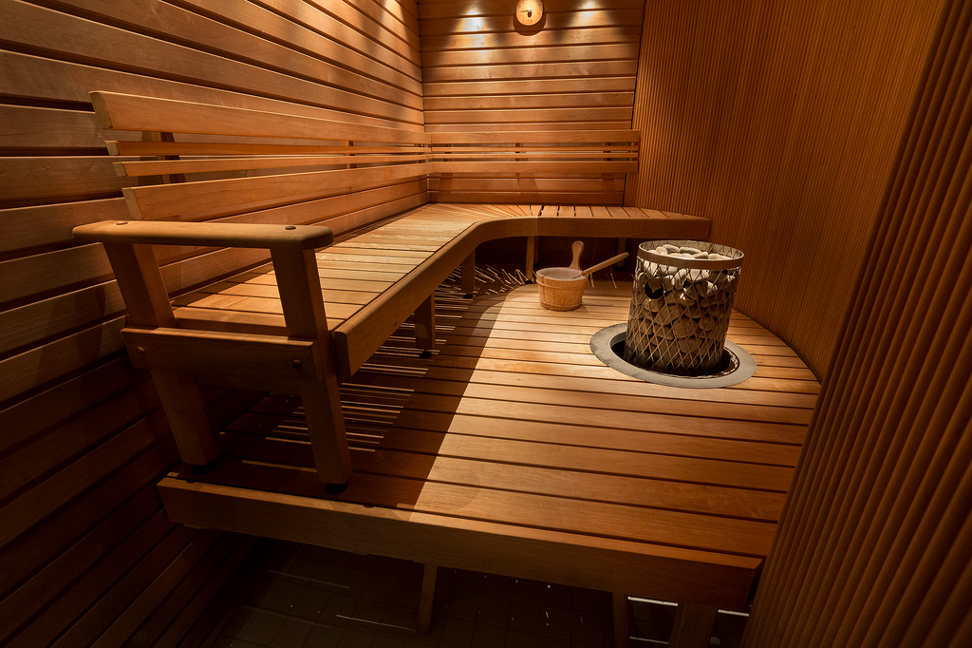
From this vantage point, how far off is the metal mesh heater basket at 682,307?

~2.06 m

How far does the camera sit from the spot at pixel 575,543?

~1.43 m

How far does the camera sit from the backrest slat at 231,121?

~1.76 m

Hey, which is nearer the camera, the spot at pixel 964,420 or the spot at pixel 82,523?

the spot at pixel 964,420

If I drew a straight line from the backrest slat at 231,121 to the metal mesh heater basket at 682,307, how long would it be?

~1.68 m

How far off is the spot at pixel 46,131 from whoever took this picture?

~1.33 m

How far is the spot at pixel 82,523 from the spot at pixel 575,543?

~1.28 m

